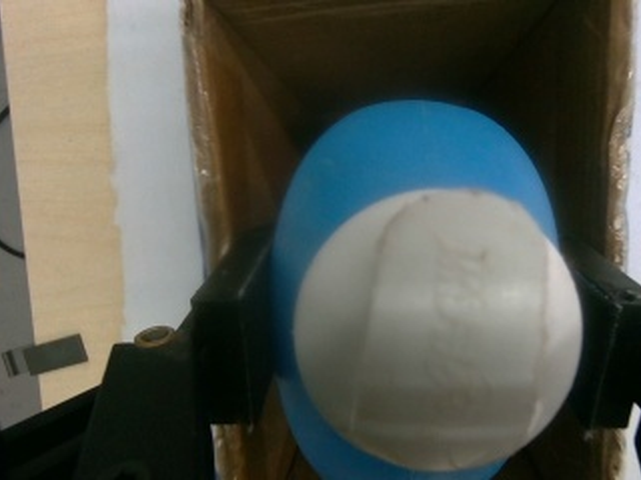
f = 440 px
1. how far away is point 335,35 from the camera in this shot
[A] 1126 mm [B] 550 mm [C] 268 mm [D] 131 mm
[D] 131 mm
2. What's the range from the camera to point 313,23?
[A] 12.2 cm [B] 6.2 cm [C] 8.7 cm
[A] 12.2 cm
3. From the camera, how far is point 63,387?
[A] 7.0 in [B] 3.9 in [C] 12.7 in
[C] 12.7 in
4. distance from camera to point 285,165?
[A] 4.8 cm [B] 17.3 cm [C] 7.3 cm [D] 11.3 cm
[B] 17.3 cm
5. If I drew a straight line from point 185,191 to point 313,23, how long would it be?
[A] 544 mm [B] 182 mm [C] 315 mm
[B] 182 mm
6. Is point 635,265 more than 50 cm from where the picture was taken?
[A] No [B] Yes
[A] No
